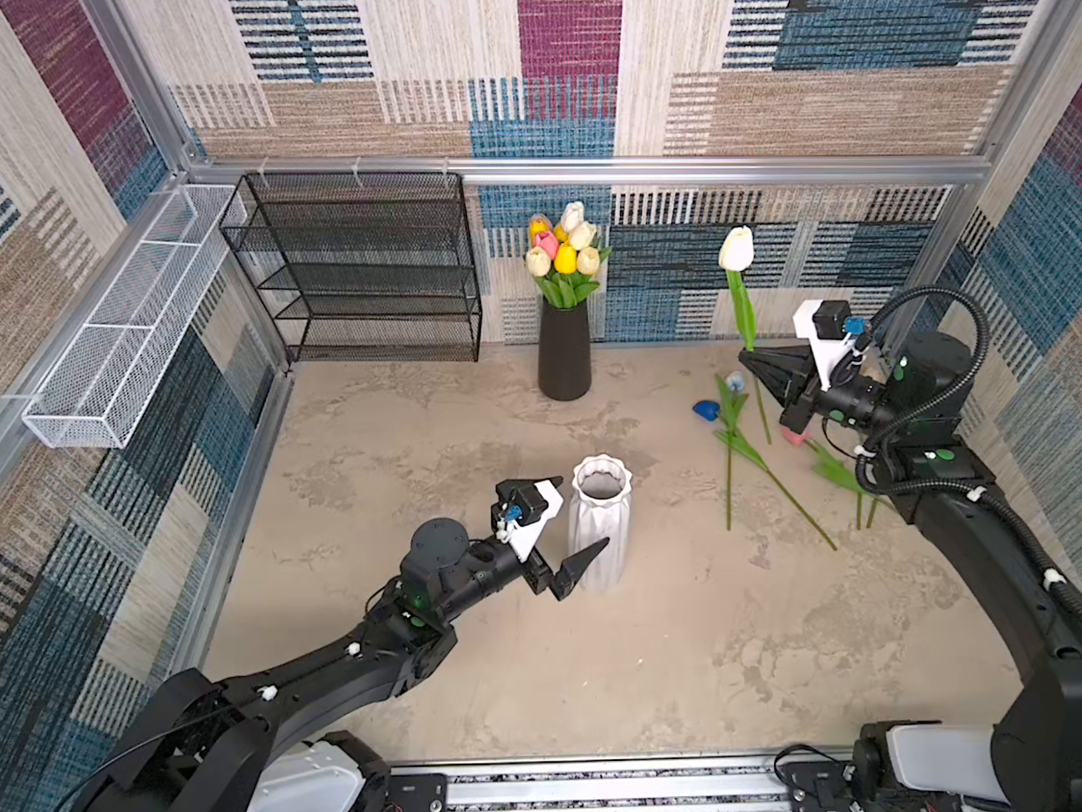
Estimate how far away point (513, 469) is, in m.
1.060
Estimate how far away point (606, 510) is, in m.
0.764
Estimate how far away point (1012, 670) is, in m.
0.853
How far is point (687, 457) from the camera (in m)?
1.064
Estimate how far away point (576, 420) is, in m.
1.123
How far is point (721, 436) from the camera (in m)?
1.087
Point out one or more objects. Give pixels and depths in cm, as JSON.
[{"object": "black cylindrical vase", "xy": [565, 336], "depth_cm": 108.0}, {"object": "black wire shelf rack", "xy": [407, 287], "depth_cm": 117.2}]
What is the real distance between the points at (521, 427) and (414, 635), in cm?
53.2
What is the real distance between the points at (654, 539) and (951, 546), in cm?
47.5
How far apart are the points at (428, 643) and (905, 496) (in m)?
0.484
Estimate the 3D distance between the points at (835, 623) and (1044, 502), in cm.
33.8
